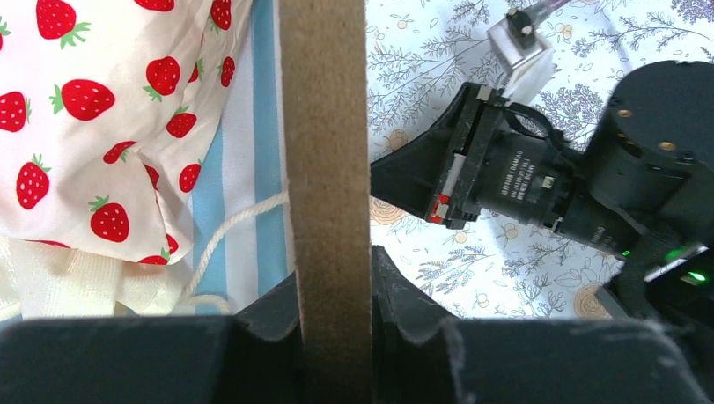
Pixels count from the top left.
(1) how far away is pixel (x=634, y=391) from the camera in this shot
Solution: It's 3 cm away.
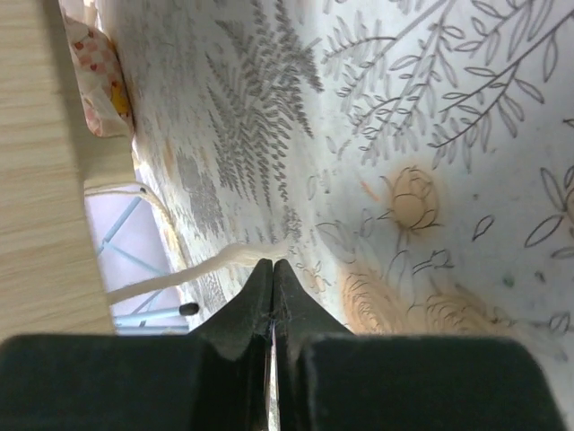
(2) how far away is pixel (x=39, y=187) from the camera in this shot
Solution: It's 9 cm away.
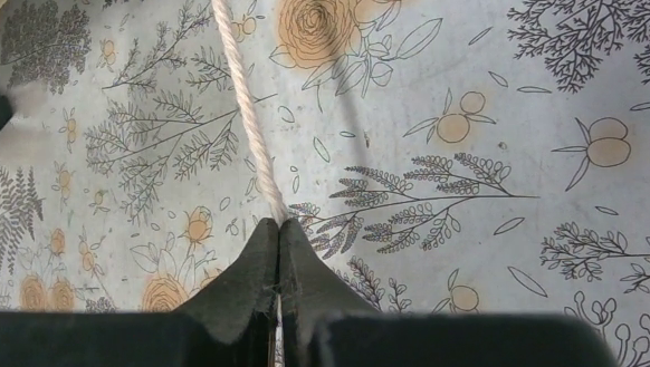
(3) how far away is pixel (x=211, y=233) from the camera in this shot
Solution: It's 24 cm away.
